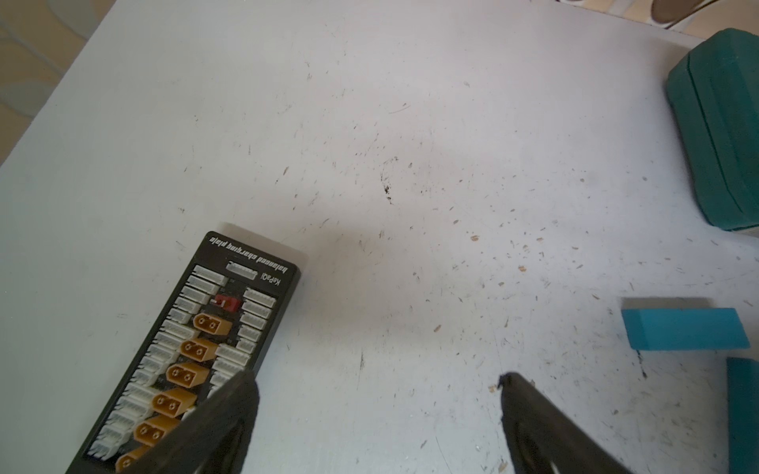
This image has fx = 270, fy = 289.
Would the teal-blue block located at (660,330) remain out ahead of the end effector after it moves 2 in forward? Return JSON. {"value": true}
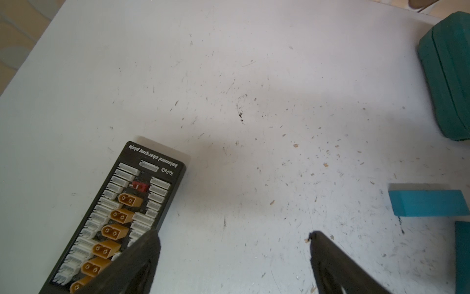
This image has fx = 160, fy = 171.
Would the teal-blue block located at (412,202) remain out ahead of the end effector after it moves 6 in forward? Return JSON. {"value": false}
